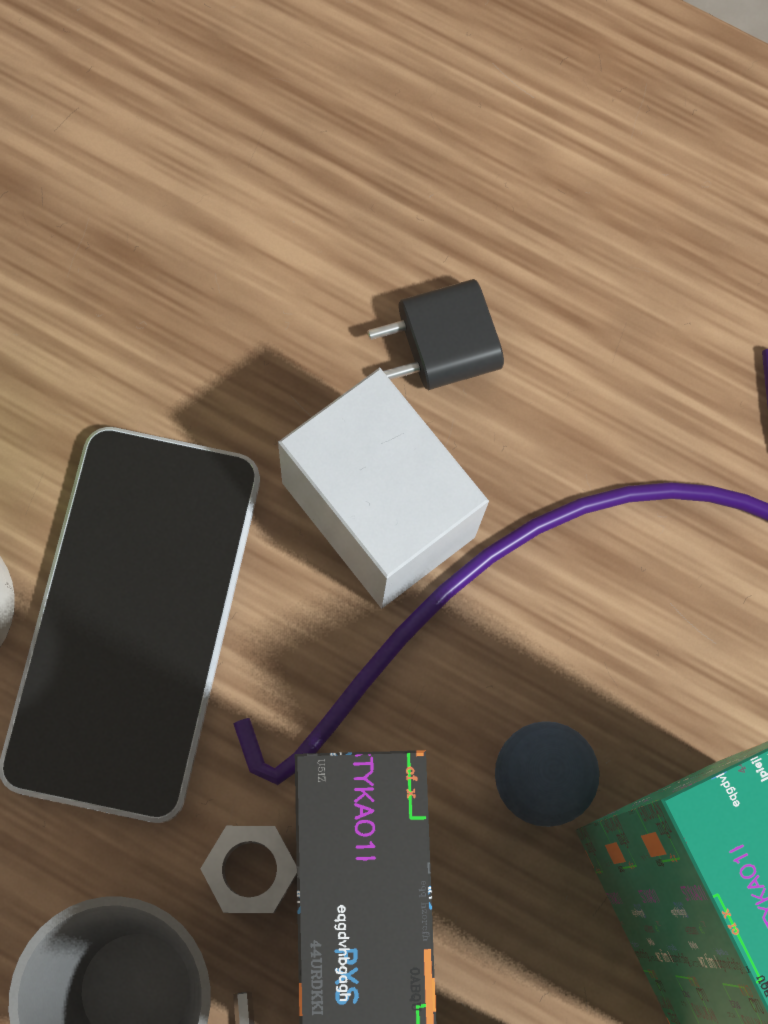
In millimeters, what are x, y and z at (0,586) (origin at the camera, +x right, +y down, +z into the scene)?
(-146, 28, 613)

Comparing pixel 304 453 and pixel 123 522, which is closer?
pixel 304 453

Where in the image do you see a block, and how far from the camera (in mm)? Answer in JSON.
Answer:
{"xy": [381, 487], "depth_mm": 598}

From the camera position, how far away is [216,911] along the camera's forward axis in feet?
2.027

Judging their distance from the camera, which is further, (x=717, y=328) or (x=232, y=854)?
(x=717, y=328)

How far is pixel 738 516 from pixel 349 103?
24.6 centimetres

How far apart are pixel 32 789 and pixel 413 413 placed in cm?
20.6

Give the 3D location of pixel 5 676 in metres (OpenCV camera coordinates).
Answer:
(-0.150, 0.065, 0.637)

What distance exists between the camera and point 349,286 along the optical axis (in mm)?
683

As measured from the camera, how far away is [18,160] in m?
0.692

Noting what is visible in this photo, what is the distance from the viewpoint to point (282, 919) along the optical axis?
0.618 metres

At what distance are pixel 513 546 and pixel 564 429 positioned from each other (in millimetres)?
57

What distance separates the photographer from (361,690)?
63.4cm

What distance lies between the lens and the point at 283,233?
688 mm

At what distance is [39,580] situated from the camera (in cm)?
64.7

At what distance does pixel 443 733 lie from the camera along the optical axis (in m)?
0.638

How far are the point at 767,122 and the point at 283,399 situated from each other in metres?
0.248

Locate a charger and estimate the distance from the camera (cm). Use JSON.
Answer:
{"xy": [446, 335], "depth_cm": 65.9}
